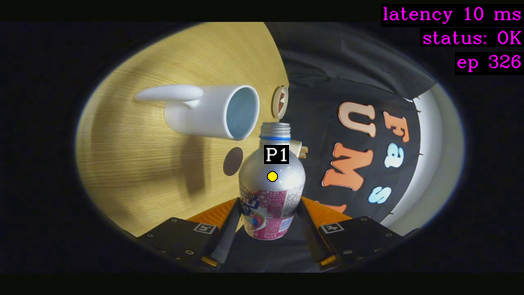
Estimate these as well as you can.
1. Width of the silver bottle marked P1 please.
2.4 inches.
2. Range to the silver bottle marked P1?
4.1 inches.
